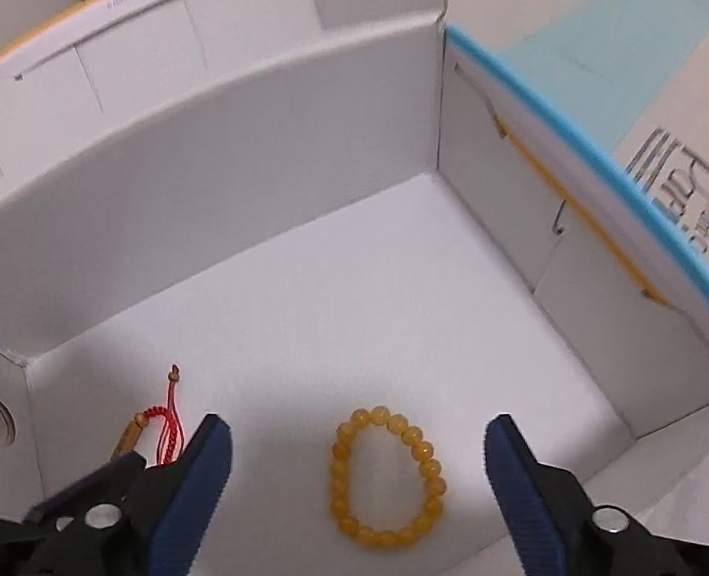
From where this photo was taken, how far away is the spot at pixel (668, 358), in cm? 17.3 centimetres
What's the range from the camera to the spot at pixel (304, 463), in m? 0.231 metres
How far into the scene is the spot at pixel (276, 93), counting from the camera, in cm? 22.3 centimetres
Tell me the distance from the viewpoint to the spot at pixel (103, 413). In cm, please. 25.2 centimetres
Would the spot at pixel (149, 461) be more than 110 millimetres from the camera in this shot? Yes
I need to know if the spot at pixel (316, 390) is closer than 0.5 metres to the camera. Yes
